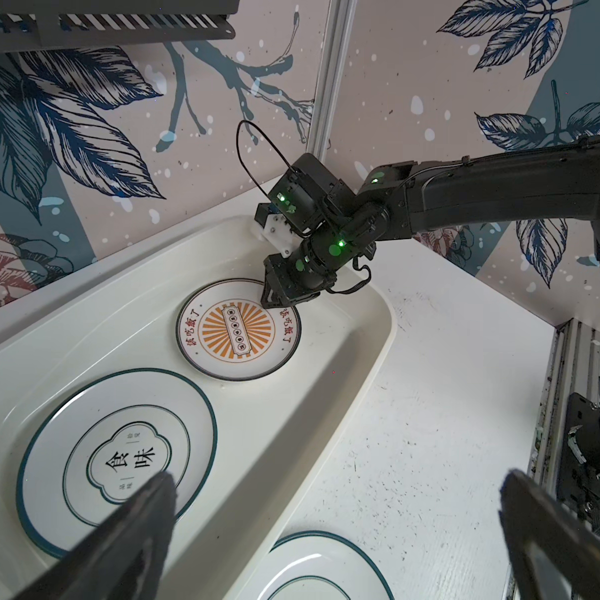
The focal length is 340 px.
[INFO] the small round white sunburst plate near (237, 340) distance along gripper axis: 14.2 in
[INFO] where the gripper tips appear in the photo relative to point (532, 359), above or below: below
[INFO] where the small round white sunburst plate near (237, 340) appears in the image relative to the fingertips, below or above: above
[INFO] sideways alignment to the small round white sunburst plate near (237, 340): left by 5.6 in
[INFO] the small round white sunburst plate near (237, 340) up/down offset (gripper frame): down by 7.8 in
